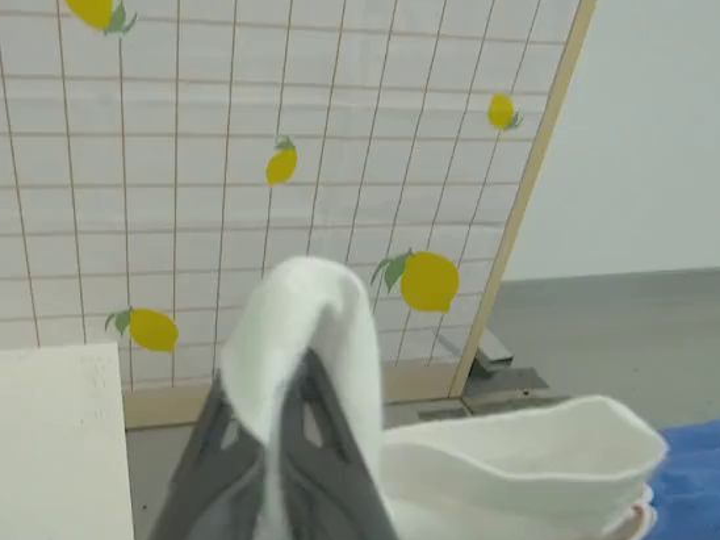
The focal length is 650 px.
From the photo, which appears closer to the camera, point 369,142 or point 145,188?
point 145,188

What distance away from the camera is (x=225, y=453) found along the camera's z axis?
0.257 feet

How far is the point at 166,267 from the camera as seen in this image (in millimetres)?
658

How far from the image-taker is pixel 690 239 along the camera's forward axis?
122.7cm

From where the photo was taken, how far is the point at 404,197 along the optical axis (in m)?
0.723

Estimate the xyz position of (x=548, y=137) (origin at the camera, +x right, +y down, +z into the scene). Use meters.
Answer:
(0.200, -0.144, 0.754)

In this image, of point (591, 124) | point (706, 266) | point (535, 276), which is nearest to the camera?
point (591, 124)

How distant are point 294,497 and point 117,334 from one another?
25.79 inches

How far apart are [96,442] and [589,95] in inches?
31.66

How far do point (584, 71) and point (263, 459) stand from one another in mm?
967

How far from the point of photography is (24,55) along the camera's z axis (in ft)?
1.656

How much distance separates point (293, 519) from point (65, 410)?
58.8cm

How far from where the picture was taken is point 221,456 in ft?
0.255

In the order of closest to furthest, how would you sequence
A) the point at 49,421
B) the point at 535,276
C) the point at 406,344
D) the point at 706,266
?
the point at 49,421 → the point at 406,344 → the point at 535,276 → the point at 706,266

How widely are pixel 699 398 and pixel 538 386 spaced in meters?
0.261

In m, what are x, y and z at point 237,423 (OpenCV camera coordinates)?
(-0.016, 0.020, 0.083)

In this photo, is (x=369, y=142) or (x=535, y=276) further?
(x=535, y=276)

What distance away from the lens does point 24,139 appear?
53.7cm

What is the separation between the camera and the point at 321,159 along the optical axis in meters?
0.662

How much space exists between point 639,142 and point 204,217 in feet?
2.353

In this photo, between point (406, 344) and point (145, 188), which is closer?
point (145, 188)

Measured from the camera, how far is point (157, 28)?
538 millimetres

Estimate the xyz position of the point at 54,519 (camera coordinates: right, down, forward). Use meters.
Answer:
(-0.250, 0.205, 0.478)
